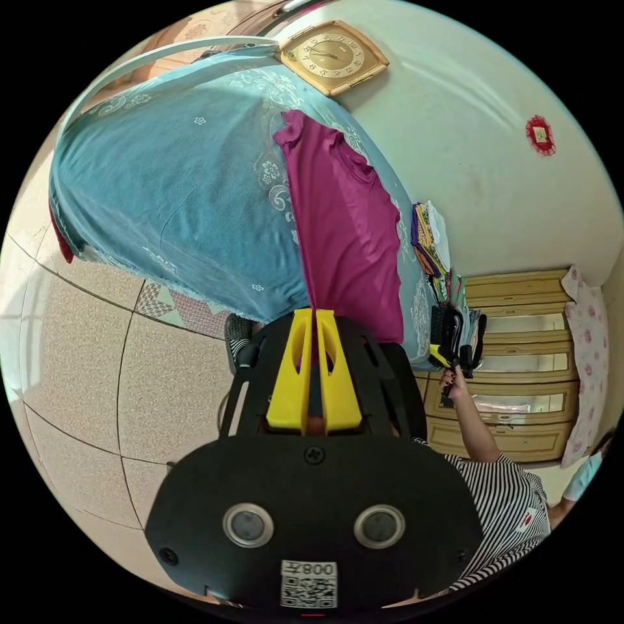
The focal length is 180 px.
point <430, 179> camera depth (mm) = 828
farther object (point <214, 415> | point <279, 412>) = point <214, 415>
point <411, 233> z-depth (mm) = 935
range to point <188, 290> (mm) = 418
